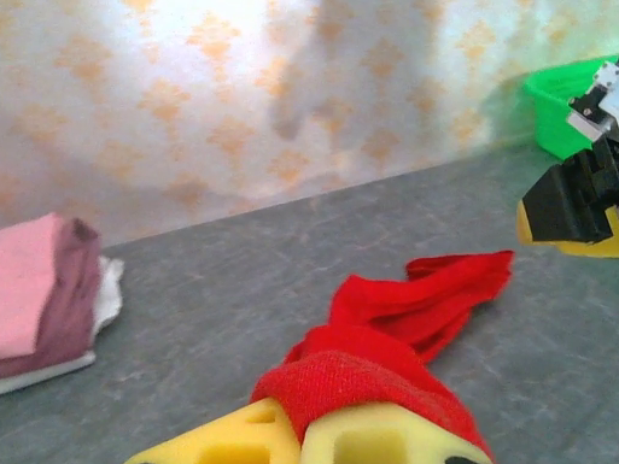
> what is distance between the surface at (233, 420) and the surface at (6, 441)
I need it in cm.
43
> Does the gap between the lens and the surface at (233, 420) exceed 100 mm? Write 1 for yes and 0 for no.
0
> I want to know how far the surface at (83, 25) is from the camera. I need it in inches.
19
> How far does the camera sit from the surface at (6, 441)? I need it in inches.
15
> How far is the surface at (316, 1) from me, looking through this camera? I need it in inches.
22
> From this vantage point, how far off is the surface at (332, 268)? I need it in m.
0.54
